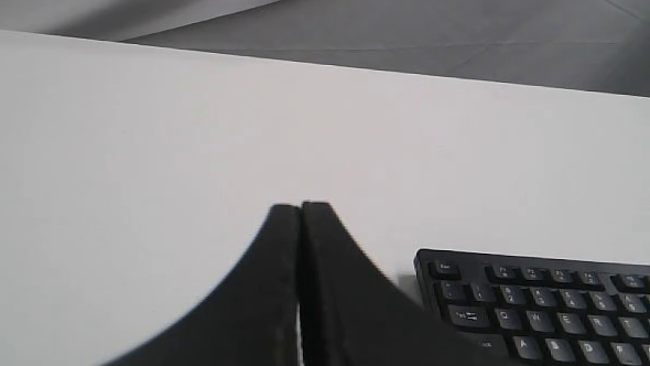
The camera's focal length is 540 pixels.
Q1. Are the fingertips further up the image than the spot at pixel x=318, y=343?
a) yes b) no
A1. a

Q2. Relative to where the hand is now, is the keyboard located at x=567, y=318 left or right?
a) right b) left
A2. a

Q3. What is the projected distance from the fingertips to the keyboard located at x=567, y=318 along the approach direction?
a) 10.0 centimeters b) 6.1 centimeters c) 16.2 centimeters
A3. c

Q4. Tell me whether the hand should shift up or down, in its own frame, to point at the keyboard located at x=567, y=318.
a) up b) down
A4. b

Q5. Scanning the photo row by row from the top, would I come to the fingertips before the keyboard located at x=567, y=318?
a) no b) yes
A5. b

